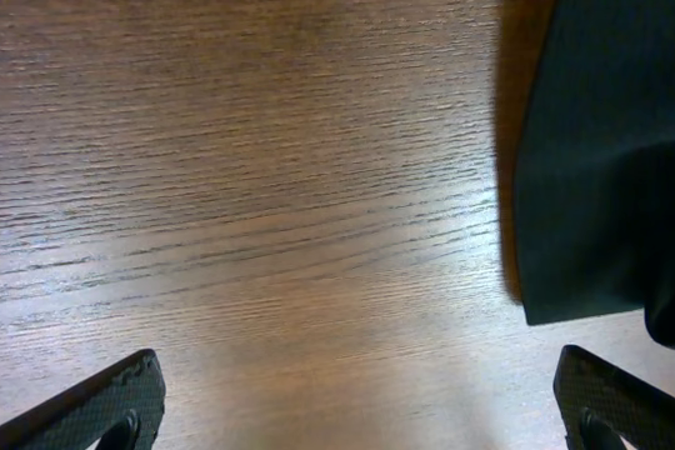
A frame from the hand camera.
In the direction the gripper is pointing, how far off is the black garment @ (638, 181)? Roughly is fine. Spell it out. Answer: seven centimetres
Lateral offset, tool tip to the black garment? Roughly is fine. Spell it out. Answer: right by eleven centimetres
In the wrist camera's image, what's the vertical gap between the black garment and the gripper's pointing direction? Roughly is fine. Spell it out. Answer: up by two centimetres
